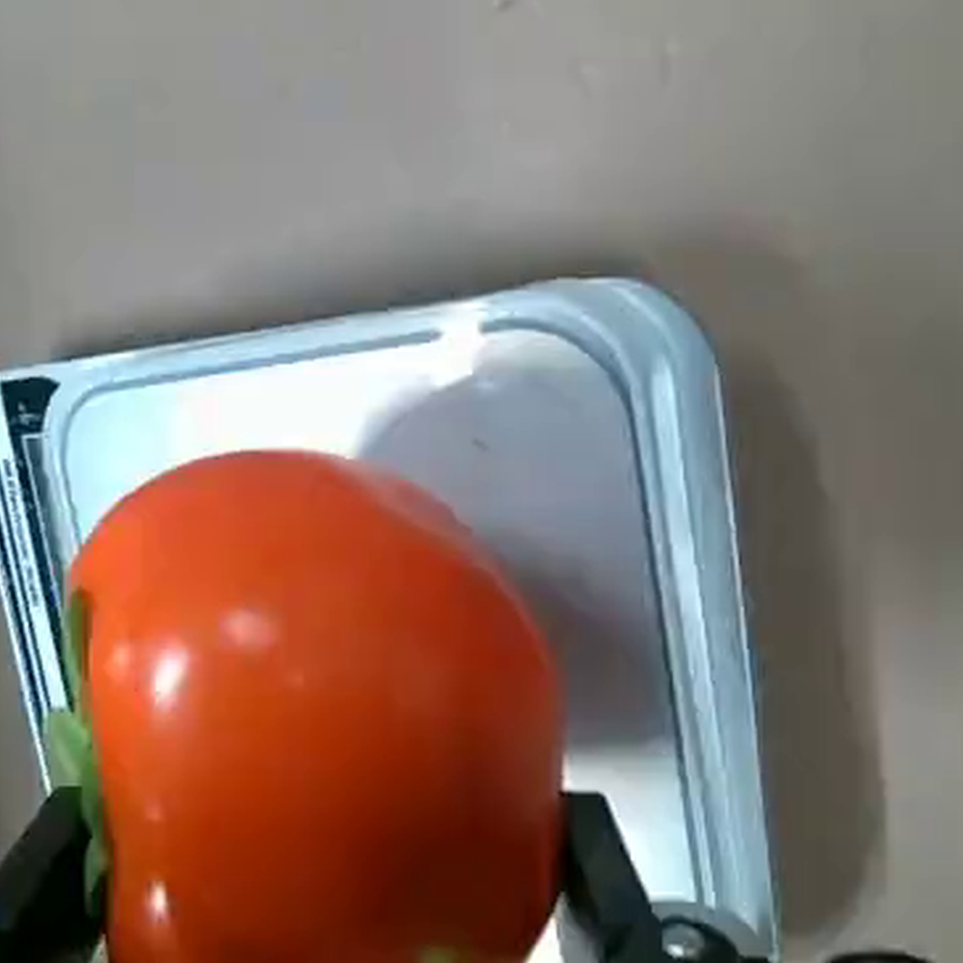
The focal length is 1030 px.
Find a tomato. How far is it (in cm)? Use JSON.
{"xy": [325, 703], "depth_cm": 12.0}
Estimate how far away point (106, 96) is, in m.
0.250
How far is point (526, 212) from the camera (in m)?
0.201
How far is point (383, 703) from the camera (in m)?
0.121
